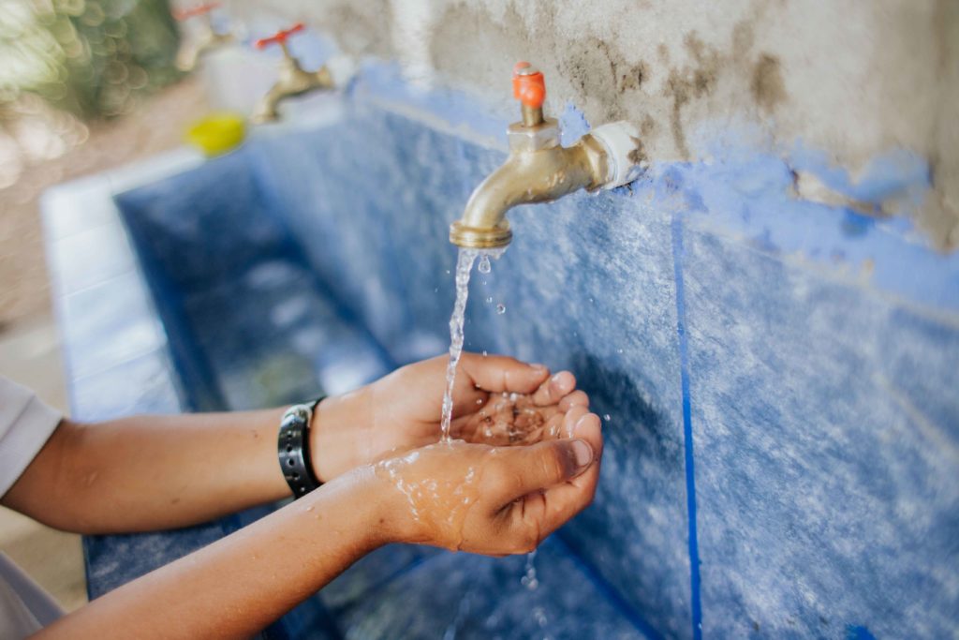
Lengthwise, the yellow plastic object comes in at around 9 centimetres.
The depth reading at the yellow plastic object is 124 centimetres.
